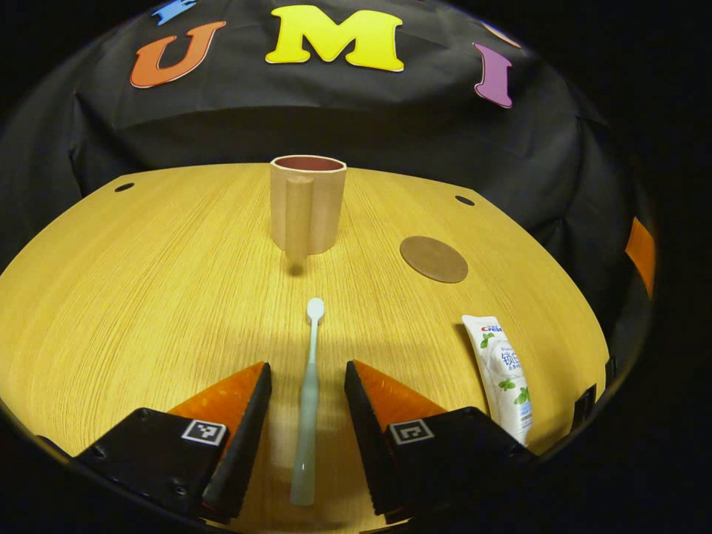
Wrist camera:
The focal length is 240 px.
The camera's distance to the spot at pixel (469, 294) comes out to 9 in.
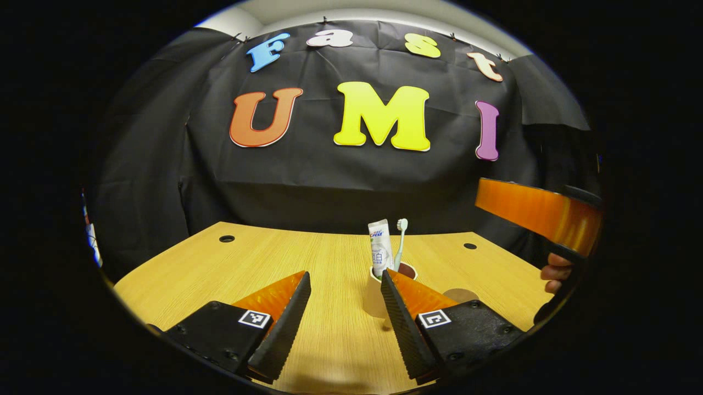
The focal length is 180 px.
The camera's distance to the cup at (377, 296) comes out to 8 in.
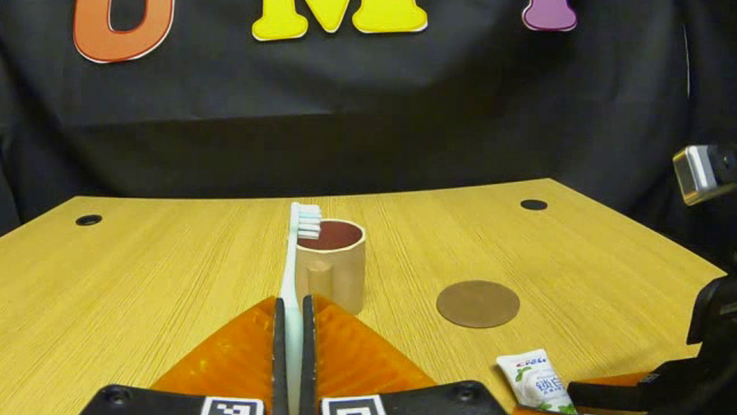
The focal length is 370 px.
The camera's distance to the round coaster at (479, 302) comes out to 15 in.
